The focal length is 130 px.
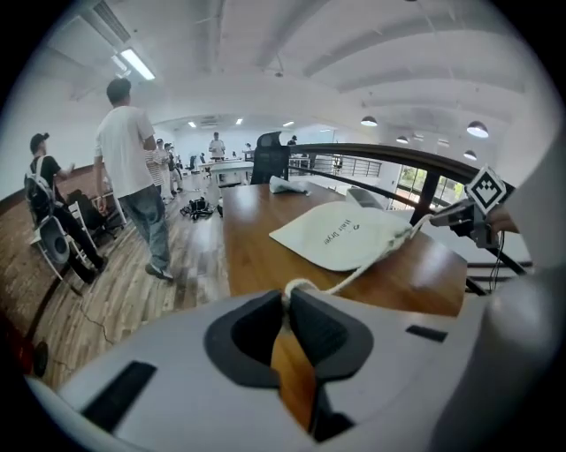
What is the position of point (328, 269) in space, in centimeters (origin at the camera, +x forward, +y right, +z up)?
(23.6, 8.4, -8.5)

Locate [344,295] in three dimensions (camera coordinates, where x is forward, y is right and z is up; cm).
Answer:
(18.7, 9.7, -11.3)

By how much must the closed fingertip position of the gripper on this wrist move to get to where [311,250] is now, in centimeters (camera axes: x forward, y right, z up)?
(16.1, 5.1, 0.0)

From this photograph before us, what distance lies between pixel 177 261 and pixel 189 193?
9.824ft

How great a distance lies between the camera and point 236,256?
26.5 centimetres

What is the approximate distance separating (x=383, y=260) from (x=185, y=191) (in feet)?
15.961

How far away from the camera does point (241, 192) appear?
68.6 centimetres

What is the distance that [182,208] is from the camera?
2.021 m

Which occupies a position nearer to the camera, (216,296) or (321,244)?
(321,244)

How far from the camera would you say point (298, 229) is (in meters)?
0.321

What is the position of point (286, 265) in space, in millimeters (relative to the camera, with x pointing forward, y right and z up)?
(248, 5, -78)

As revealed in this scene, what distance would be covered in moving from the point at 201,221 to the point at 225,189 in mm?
1546

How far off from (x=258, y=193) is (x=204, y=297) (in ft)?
2.970

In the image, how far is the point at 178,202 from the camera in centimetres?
270.4

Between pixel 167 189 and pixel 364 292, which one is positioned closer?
pixel 364 292

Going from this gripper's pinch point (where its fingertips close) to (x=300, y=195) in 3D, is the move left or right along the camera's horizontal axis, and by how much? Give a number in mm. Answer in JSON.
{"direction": "right", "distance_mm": 73}

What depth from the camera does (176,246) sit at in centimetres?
136.3

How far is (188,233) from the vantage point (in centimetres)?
162.4

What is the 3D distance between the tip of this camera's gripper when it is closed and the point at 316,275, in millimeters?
130

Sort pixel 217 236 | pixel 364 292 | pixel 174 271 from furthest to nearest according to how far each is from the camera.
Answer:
pixel 217 236 > pixel 174 271 > pixel 364 292

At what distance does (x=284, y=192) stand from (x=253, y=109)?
158.79 inches

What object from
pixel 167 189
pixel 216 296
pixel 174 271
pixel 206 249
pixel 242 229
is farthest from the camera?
pixel 167 189

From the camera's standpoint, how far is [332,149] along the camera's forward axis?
810mm

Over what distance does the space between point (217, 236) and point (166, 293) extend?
899 millimetres

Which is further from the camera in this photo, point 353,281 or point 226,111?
point 226,111

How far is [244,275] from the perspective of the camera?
223 mm

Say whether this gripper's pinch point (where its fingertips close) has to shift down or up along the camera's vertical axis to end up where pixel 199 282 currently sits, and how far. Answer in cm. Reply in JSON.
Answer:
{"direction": "down", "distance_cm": 45.3}
